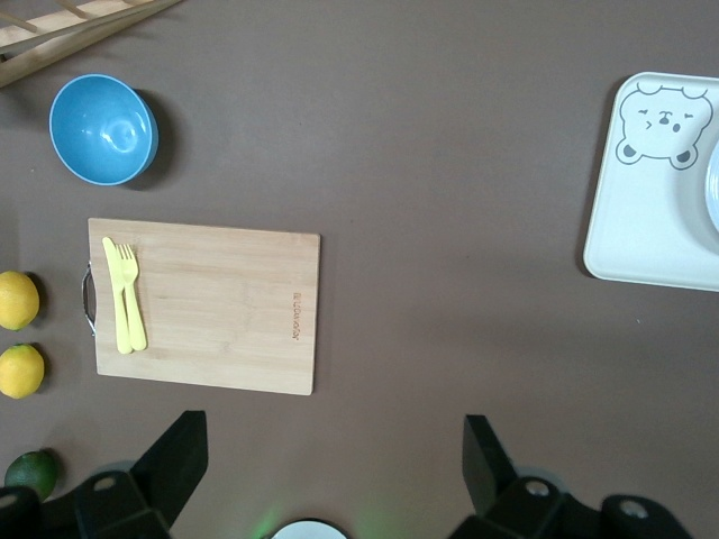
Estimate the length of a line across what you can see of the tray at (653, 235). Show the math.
True size ≈ 26.9 cm
Opposite edges: (650, 283), (669, 74)
Size in pixels = √((669 - 650)² + (283 - 74)²) = 210 px
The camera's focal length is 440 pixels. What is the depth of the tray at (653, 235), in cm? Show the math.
Depth = focal length · true size / size in pixels = 440 · 26.9 / 210 = 56.4 cm
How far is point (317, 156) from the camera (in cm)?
58.6
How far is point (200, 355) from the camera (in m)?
0.64
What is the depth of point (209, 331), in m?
0.63
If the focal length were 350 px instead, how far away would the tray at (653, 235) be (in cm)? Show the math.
Depth = focal length · true size / size in pixels = 350 · 26.9 / 210 = 44.8 cm
